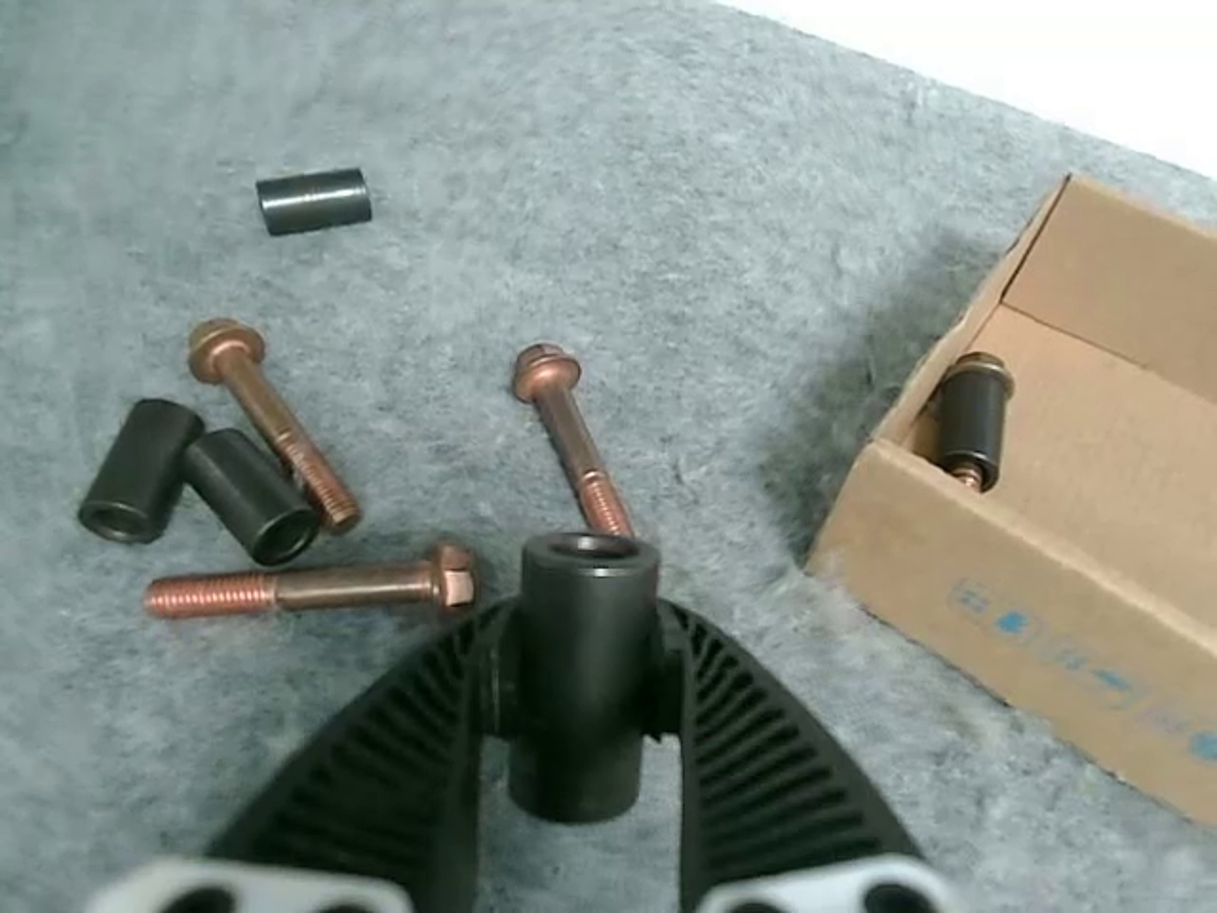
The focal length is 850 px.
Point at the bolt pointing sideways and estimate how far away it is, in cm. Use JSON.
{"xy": [314, 588], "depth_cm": 19.4}
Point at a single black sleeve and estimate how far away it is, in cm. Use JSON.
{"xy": [314, 198], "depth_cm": 28.0}
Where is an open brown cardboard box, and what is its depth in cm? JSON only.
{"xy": [1025, 573], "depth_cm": 17.5}
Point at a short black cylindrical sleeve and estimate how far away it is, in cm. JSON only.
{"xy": [571, 742], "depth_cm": 11.9}
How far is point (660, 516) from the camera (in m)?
0.228
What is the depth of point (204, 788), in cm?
17.2
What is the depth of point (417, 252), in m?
0.286
